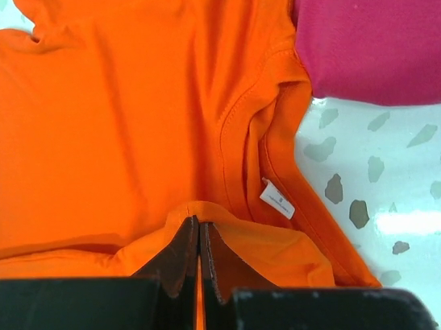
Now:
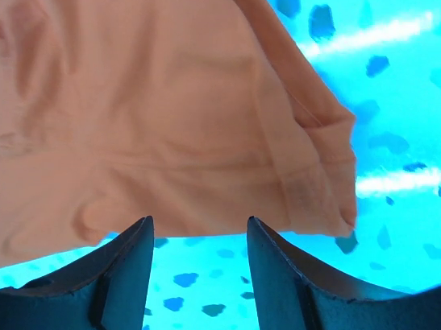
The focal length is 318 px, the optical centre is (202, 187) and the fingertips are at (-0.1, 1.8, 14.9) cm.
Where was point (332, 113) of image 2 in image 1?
[363, 276]
